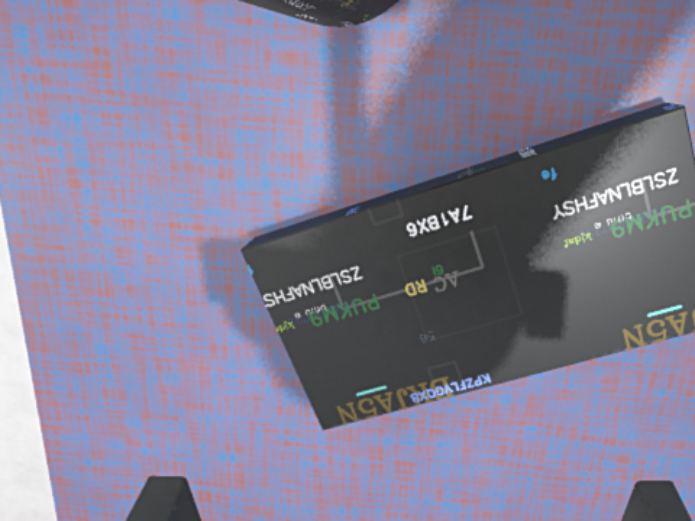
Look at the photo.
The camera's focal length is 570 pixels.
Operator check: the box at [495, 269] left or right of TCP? right
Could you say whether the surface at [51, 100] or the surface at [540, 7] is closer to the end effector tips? the surface at [540, 7]
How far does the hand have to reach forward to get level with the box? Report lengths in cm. 12.2 centimeters
